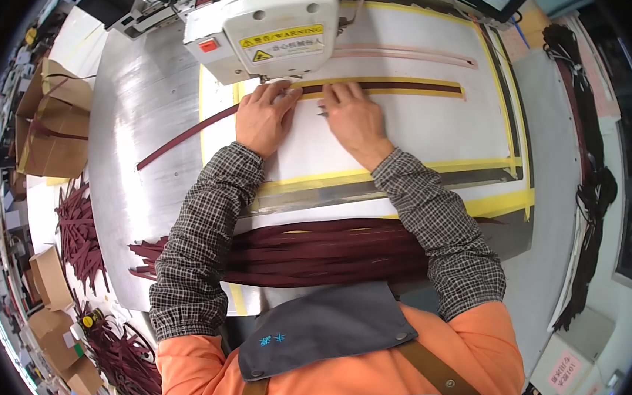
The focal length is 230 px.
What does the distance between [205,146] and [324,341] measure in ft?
1.284

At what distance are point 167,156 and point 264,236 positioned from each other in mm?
274

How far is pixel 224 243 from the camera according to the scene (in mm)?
337

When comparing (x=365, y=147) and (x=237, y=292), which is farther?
(x=237, y=292)

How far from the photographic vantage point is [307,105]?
1.286 feet

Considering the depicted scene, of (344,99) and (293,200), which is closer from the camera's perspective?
(344,99)

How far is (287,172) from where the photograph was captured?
409 millimetres

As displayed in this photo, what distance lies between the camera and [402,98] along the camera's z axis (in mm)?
393

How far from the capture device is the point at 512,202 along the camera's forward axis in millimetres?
409

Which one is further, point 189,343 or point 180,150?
point 180,150

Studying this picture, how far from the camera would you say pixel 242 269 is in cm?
38.1

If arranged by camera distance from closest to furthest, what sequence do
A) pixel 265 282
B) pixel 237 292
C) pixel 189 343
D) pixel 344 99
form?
pixel 189 343 < pixel 344 99 < pixel 265 282 < pixel 237 292

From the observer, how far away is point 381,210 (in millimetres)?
409

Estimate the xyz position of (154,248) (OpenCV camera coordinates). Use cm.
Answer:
(-34.2, 10.0, 38.2)

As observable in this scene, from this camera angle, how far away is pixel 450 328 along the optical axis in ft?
0.706

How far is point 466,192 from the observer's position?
41.5 centimetres

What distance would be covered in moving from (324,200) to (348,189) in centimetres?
5.0

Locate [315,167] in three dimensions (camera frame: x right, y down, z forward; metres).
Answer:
(-0.001, -0.055, 0.409)

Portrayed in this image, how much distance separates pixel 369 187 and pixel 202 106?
374 millimetres

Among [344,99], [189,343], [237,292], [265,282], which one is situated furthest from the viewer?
[237,292]

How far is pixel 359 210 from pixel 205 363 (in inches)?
13.87

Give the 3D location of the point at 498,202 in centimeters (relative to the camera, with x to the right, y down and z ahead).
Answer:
(43.0, 0.3, 40.5)

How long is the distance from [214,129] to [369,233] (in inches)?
14.10
